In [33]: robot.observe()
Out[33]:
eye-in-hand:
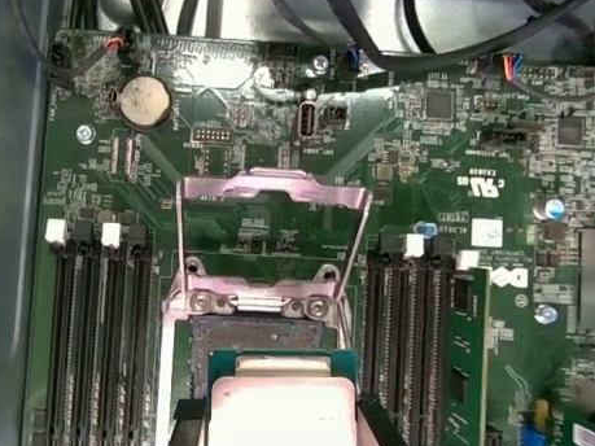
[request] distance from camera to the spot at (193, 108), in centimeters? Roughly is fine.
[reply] 21 cm
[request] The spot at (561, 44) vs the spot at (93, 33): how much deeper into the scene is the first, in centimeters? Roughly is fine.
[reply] 4 cm
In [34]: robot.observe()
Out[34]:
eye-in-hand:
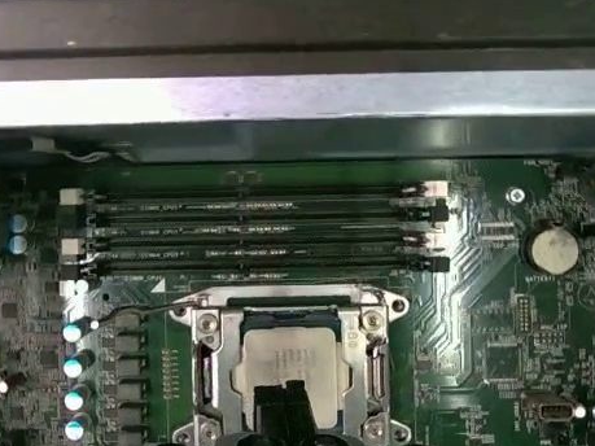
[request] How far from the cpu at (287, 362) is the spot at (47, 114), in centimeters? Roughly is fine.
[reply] 17 cm
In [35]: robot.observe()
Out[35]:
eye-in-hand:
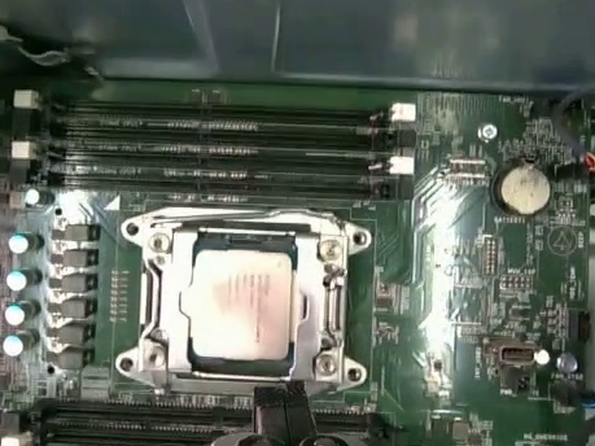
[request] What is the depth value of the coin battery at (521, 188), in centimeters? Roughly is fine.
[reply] 22 cm
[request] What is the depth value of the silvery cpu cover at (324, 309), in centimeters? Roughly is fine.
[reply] 21 cm
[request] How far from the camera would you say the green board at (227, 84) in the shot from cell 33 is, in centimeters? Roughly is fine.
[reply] 21 cm
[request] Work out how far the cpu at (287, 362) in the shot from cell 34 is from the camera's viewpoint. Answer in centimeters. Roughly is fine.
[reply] 22 cm
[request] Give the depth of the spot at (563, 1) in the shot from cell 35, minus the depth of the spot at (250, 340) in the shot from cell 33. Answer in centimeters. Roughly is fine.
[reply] -6 cm
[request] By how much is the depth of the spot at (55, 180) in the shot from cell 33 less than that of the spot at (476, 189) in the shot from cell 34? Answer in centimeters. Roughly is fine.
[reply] 3 cm
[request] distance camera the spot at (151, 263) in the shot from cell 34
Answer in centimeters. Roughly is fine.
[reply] 22 cm
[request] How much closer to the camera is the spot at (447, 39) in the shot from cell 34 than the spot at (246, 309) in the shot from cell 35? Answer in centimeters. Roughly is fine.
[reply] 13 cm
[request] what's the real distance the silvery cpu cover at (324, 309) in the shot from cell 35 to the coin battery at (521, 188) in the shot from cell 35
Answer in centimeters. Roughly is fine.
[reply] 9 cm
